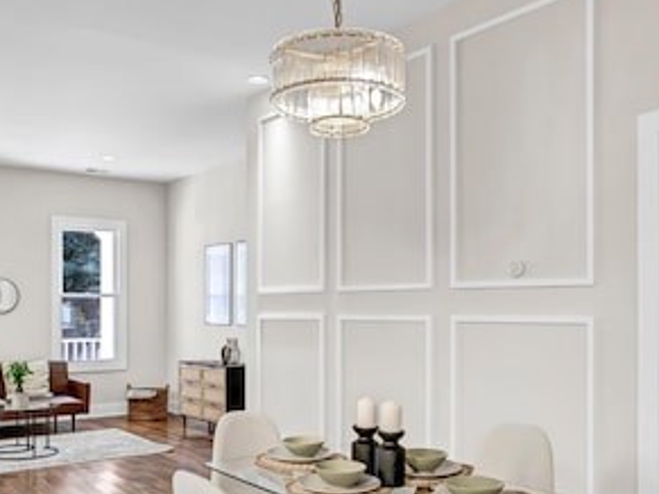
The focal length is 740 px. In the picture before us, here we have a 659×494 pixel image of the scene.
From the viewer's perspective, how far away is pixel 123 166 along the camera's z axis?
8362 millimetres

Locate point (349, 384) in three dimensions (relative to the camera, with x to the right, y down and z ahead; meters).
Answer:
(0.12, 0.84, 4.44)

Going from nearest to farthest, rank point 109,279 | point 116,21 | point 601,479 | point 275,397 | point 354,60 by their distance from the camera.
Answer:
point 354,60 < point 601,479 < point 116,21 < point 275,397 < point 109,279

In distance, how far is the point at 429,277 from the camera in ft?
13.0

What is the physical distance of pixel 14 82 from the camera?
5.25 metres

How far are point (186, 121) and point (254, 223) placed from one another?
1.50 metres

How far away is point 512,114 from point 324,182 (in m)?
1.45

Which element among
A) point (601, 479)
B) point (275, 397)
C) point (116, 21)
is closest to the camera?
point (601, 479)

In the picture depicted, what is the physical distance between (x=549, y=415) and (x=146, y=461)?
155 inches

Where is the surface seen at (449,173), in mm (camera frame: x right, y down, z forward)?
(616, -370, 3902)

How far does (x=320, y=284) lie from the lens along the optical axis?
15.5 feet

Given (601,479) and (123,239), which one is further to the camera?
(123,239)

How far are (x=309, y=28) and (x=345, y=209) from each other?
106cm

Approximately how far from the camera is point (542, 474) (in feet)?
8.90

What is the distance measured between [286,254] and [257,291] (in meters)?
0.45

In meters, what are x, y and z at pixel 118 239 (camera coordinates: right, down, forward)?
(-2.61, -0.08, 9.08)

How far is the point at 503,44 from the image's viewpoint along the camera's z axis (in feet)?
12.1

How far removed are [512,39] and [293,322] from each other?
2.28m

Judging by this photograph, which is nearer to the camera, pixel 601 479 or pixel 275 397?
pixel 601 479

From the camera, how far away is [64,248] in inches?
342

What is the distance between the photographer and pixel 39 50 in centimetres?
464

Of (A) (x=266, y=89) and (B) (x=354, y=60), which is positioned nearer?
(B) (x=354, y=60)

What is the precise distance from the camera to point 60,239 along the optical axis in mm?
8600
